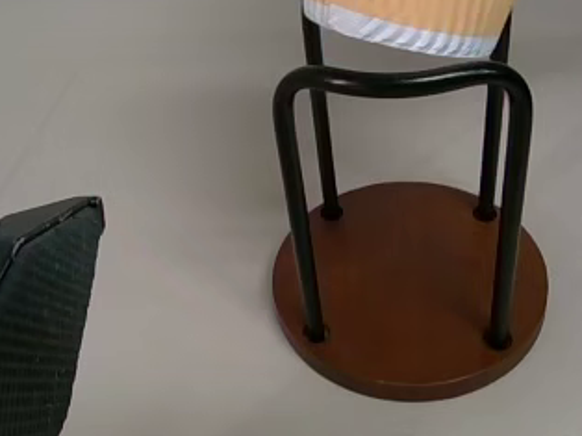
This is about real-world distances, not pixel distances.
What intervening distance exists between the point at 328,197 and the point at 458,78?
10.5 cm

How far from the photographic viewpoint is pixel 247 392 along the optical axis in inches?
10.01

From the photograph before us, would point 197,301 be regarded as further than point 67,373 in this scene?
Yes

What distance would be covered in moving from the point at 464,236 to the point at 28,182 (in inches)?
8.35

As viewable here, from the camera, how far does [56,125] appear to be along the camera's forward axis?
0.39 meters

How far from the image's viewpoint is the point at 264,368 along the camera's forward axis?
26.0 centimetres

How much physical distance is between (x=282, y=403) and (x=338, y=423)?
0.81 inches

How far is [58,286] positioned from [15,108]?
1.187ft

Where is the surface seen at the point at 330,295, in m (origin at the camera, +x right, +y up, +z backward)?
(0.014, -0.028, -0.266)

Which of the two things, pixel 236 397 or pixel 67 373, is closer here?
pixel 67 373

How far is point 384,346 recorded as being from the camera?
24.7 centimetres

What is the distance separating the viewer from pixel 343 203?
11.81 inches

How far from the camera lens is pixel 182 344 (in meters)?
0.27

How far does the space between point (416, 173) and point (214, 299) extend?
103 mm

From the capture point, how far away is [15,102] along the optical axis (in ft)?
1.37

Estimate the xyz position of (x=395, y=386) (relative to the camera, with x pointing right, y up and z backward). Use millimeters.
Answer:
(33, -53, -237)

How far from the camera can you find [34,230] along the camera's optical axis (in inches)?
3.17

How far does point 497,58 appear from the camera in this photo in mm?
220

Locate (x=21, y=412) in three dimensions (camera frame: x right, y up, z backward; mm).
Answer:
(-27, -20, -74)

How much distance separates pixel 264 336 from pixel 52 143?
18.1 cm
